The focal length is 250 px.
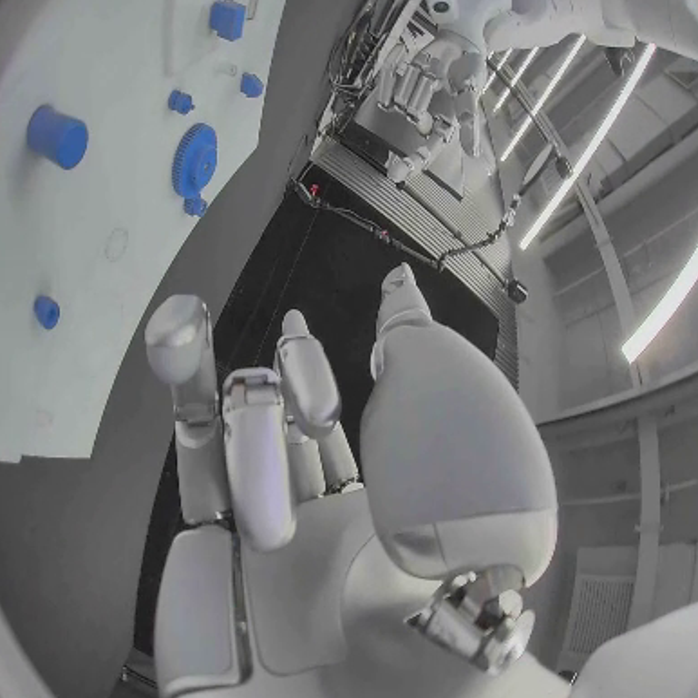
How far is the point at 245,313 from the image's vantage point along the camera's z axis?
83.4 centimetres

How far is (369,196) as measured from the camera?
1125mm

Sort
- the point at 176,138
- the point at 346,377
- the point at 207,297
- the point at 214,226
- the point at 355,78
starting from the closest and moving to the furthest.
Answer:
1. the point at 176,138
2. the point at 214,226
3. the point at 207,297
4. the point at 355,78
5. the point at 346,377

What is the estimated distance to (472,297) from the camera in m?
1.264

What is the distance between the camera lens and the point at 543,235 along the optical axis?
9.044 ft

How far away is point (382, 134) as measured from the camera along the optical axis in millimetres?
546

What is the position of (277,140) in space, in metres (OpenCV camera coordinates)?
(-0.143, -0.322, 0.397)

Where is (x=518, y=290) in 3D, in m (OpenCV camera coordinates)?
(0.824, -0.232, 1.000)

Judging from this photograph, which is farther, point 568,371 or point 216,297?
point 568,371

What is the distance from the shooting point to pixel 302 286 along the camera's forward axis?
93.0cm

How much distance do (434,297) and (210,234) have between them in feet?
3.443

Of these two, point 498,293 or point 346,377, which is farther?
point 498,293

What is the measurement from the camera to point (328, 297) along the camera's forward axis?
965mm

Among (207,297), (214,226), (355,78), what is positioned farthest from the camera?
(355,78)

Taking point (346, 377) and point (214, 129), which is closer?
point (214, 129)

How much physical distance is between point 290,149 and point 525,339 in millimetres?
2115

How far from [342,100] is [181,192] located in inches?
31.37

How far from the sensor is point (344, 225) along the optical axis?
40.54 inches

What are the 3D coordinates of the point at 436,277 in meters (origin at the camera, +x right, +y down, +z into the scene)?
(0.447, -0.295, 1.175)

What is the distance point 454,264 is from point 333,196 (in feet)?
2.732

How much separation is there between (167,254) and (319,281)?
29.78 inches

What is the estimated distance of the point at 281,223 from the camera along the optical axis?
92.0 cm

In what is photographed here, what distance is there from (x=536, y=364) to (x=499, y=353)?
70.3 cm
